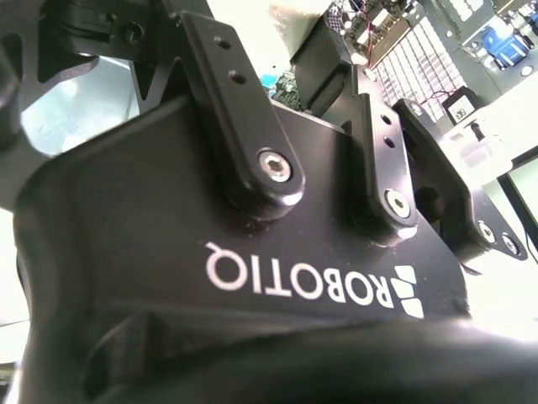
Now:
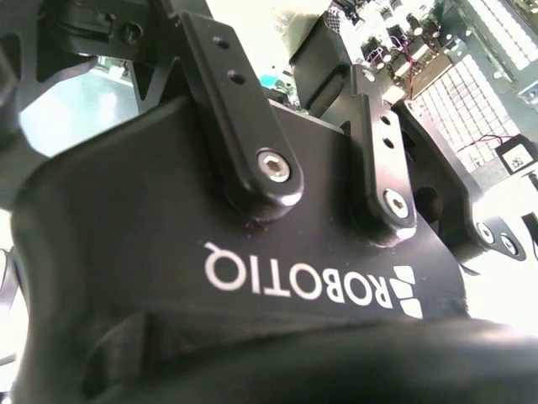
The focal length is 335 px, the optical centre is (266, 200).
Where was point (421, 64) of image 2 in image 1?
[383, 31]
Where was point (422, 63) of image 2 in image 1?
[383, 29]
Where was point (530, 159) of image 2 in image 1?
[472, 109]
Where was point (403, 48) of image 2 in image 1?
[363, 13]
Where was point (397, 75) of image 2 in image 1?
[359, 42]
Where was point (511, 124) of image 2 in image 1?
[460, 80]
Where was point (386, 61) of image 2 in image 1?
[347, 29]
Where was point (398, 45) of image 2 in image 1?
[357, 11]
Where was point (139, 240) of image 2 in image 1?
on the gripper
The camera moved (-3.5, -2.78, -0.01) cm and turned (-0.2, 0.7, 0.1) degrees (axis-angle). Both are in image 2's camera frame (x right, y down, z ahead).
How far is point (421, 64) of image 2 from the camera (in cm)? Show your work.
Same point in image 1: (383, 31)
Lens distortion: small
Without the rotation = (383, 31) rotated by (0.2, -0.7, -0.1) degrees = (378, 30)
Parallax in x = 378 − 421 = -43 px
Pixels from centre = 378 − 266 = 112 px
Depth = (focal length × move right − pixels from centre × move ahead) / parallax = (335 × (-3.5) − 112 × (-0.01)) / (-43) = (-1172.5 − (-1.12)) / (-43) = -1171.38 / (-43) = 27.2 cm
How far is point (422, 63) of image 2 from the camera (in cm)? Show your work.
Same point in image 1: (383, 29)
Lens distortion: small
Without the rotation = (383, 29) rotated by (0.2, -0.7, -0.1) degrees = (378, 28)
Parallax in x = 378 − 422 = -44 px
Pixels from centre = 378 − 266 = 112 px
Depth = (focal length × move right − pixels from centre × move ahead) / parallax = (335 × (-3.5) − 112 × (-0.01)) / (-44) = (-1172.5 − (-1.12)) / (-44) = -1171.38 / (-44) = 26.6 cm
